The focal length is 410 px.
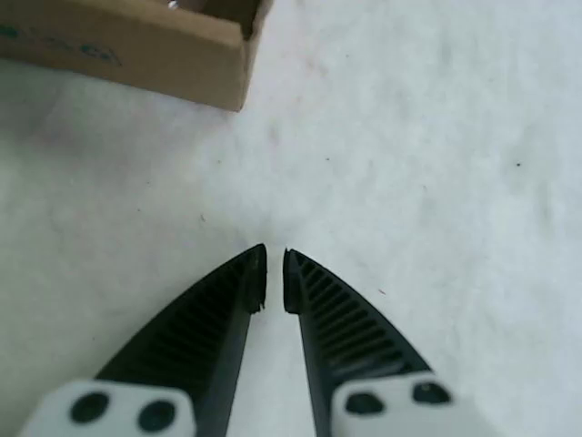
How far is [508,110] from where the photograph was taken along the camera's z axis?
0.591 ft

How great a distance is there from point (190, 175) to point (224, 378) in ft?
0.280

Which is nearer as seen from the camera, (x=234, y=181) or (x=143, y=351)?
(x=143, y=351)

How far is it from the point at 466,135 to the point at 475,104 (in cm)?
1.4

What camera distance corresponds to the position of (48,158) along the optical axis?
0.491 feet

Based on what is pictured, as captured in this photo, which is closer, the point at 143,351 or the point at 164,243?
the point at 143,351

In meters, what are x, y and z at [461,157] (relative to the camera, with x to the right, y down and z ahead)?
(0.070, -0.026, 0.176)

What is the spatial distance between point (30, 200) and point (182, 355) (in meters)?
0.095

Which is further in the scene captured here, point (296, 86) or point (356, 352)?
point (296, 86)

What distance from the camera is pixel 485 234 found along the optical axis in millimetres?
175

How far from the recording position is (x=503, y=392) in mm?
168

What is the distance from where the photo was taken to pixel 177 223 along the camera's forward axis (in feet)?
0.508

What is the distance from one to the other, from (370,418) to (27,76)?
0.160 m

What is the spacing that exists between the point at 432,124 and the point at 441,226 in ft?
0.143

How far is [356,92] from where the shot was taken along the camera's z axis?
17.1 centimetres

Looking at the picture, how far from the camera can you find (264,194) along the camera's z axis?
0.161 meters

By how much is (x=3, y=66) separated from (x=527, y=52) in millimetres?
213

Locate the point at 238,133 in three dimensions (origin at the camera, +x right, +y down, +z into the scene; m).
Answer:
(-0.024, -0.034, 0.162)

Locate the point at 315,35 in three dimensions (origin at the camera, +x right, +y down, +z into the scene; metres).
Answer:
(0.007, -0.076, 0.172)

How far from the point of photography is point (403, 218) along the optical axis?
17.0cm

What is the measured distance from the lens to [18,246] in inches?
5.76
